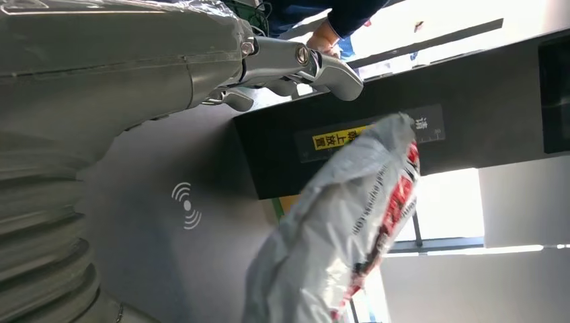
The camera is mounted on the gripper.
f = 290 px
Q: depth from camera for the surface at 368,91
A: The camera is 38.2 centimeters from the surface at 368,91.
